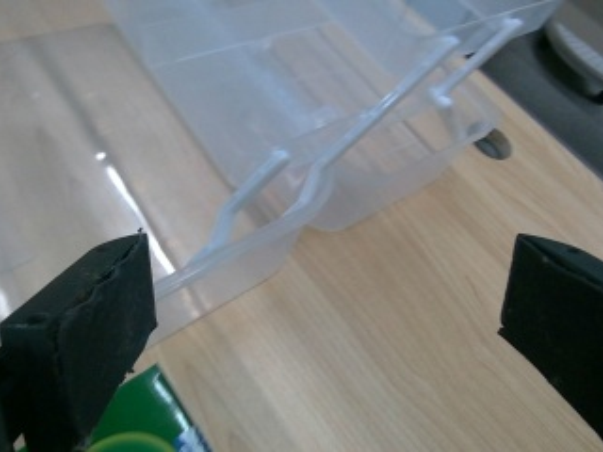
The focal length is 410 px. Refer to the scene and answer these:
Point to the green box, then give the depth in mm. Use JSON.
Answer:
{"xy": [138, 426], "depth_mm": 172}

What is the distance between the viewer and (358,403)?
0.27 metres

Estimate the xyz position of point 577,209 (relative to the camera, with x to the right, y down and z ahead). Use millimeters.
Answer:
(281, -16, 422)

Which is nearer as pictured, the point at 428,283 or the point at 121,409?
the point at 121,409

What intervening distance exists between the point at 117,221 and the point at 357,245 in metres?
0.18

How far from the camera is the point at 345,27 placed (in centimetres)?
47.9

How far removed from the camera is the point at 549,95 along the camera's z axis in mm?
1594

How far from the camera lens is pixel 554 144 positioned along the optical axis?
469mm

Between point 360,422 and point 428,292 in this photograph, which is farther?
point 428,292

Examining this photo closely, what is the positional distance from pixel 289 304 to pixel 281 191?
3.83 inches

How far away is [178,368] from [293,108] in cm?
25.5

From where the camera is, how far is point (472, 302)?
1.100ft

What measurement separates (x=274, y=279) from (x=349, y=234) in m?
0.08

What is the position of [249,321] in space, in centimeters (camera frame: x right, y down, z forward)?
(-3.6, 6.6, 28.2)

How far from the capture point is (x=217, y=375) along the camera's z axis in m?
0.26

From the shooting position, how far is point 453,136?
16.94 inches

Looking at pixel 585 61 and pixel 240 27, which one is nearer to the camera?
pixel 240 27

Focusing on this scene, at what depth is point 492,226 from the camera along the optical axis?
0.38 metres
